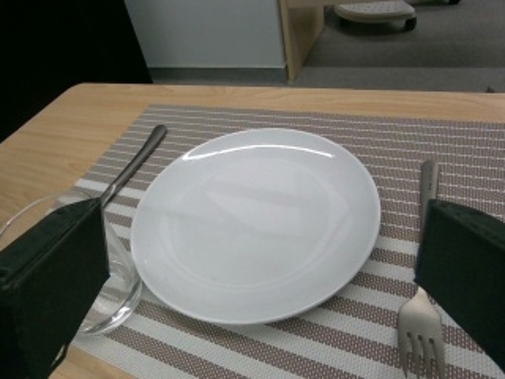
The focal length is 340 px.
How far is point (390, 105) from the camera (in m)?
0.361
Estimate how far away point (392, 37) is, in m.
1.629
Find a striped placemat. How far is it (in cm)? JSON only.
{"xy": [502, 160], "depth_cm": 27.9}
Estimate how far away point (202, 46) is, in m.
1.610
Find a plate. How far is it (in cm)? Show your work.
Position in the image: (256, 221)
Edges: (136, 266), (374, 187)
Size in the image = sqrt((374 - 136)**2 + (266 - 187)**2) = 251 px
True size ~ 19.4 cm
Distance = focal length * true size / size in the image = 340 * 19.4 / 251 = 26.3 cm
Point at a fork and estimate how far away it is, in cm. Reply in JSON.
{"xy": [418, 318], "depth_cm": 20.8}
